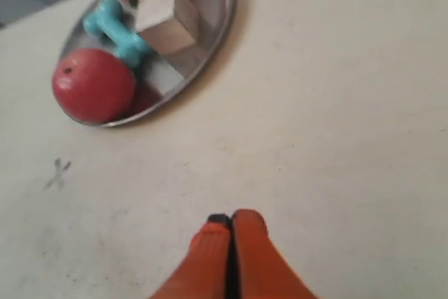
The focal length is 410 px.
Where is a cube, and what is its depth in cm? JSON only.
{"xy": [165, 14], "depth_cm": 43.3}
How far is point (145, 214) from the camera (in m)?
0.384
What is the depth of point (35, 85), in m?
0.577
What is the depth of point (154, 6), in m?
0.451
